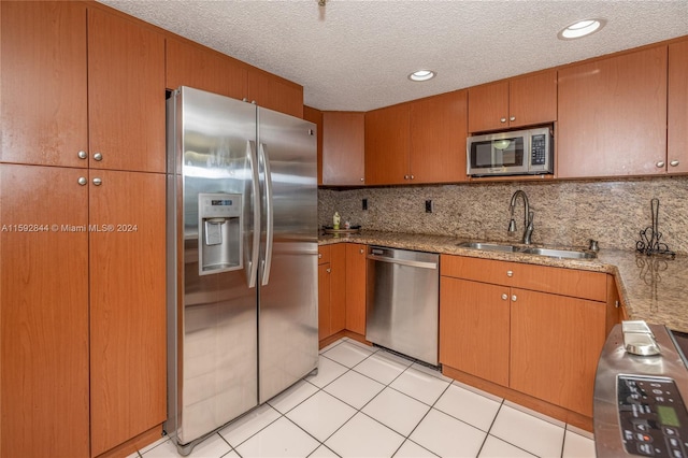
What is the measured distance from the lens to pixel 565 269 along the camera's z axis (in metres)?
1.79

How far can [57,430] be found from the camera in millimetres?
1386

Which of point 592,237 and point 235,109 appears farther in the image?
point 592,237

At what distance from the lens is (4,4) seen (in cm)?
122

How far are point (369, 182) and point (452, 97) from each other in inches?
40.3

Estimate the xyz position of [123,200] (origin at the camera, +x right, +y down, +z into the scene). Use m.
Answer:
(-1.07, -0.14, 1.53)

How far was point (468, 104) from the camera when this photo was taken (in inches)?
95.9

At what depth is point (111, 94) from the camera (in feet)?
4.87

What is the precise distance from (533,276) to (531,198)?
0.84 metres

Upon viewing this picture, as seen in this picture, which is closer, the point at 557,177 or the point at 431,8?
the point at 431,8

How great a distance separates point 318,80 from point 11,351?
2.23 meters

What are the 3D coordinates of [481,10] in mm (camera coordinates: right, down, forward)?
(649, -1035, 1495)

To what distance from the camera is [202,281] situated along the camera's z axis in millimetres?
1615

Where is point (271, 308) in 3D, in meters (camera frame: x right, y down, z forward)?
(-0.45, 0.49, 1.96)

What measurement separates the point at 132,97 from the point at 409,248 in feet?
6.35

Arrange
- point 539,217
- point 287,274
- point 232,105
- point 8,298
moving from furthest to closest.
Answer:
point 539,217 > point 287,274 > point 232,105 > point 8,298

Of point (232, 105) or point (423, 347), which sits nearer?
point (232, 105)

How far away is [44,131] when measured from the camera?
1.32 m

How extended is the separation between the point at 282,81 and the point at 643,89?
2227 millimetres

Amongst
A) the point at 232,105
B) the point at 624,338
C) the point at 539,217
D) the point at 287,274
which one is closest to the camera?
the point at 624,338

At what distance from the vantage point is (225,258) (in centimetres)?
171

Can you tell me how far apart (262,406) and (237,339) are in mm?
565

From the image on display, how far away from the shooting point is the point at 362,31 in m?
1.68
